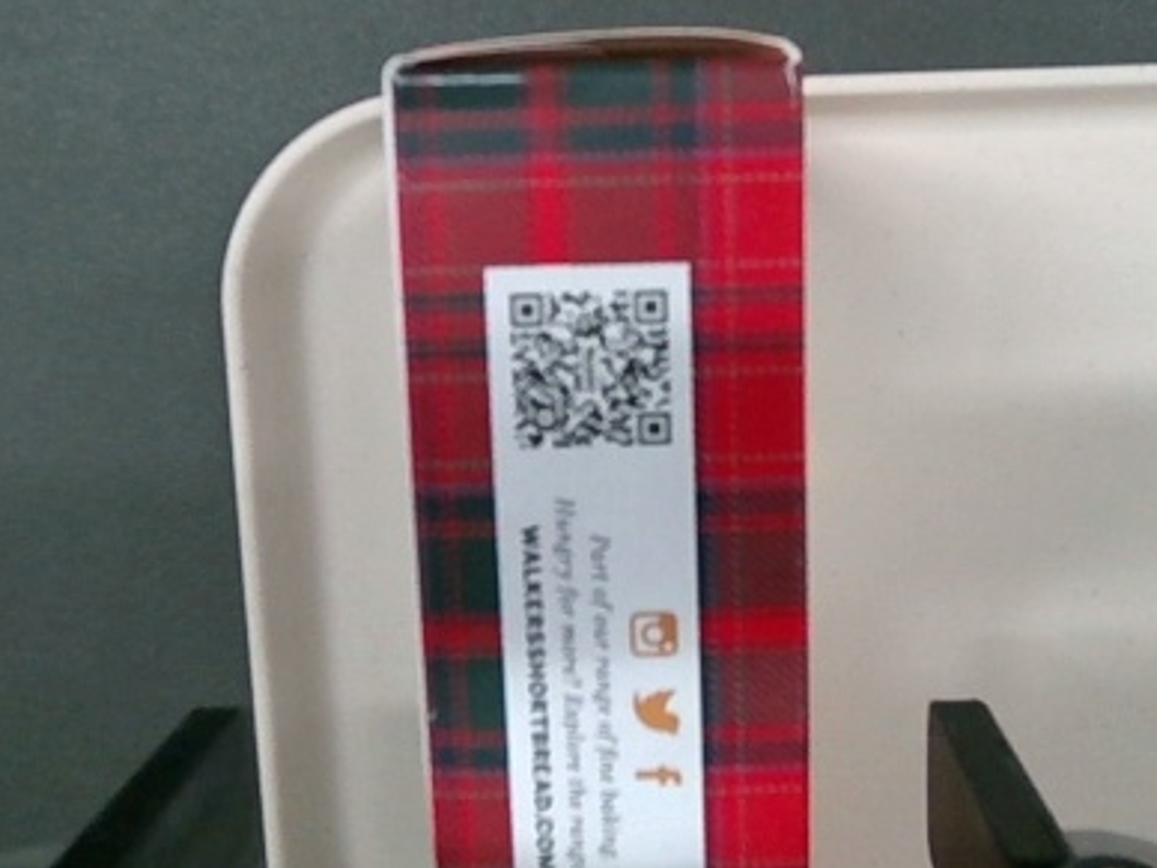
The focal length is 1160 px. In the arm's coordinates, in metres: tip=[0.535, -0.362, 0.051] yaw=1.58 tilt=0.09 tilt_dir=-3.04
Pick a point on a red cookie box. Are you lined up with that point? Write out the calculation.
Red cookie box: at (603, 592)
Going straight down, the gripper lands at: (581, 708)
Offset right in the picture ≈ 0.004 m
Offset up in the picture ≈ 0.024 m
Picture right, in the arm's axes = (cos(yaw), sin(yaw)) = (cos(1.58), sin(1.58)) = (-0.009, 1.000)
Picture up, in the arm's axes = (-sin(yaw), cos(yaw)) = (-1.000, -0.009)
Move = offset right · picture right + offset up · picture up = 0.004 · (-0.009, 1.000) + 0.024 · (-1.000, -0.009) = (-0.024, 0.004) m
New position = tip + move = (0.535, -0.362) + (-0.024, 0.004) = (0.511, -0.358) m
Distance to move = √((-0.024)² + 0.004²) = 0.024 m
Lined up (within 0.02 m)? 0.024 ≥ 0.02, so no
